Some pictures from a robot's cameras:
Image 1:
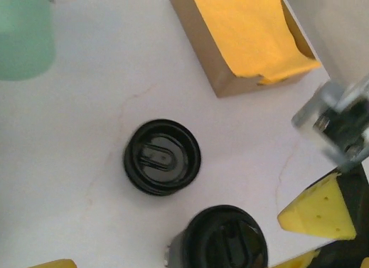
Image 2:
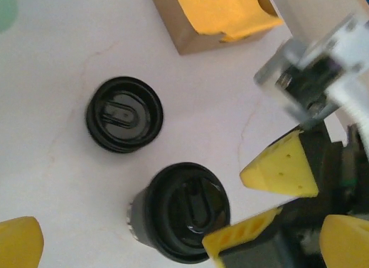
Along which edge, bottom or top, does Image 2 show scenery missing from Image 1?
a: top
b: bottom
b: bottom
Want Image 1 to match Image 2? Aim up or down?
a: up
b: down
b: down
